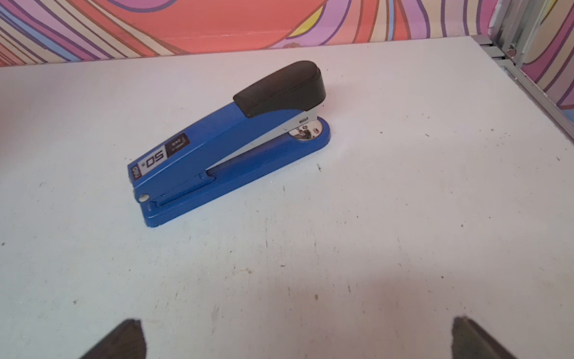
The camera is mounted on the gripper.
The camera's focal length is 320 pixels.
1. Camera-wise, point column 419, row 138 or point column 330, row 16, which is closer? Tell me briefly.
The closer one is point column 419, row 138.
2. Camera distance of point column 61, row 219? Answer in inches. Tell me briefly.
About 9.2 inches.
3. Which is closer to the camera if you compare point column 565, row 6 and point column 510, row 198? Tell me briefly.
Point column 510, row 198 sits closer.
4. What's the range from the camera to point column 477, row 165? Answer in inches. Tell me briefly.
It's roughly 9.5 inches from the lens.
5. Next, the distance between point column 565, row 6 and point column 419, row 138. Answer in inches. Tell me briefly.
I get 8.0 inches.
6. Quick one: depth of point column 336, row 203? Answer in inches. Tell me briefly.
It's about 8.9 inches away.
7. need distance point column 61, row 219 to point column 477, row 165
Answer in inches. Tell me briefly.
roughly 11.9 inches
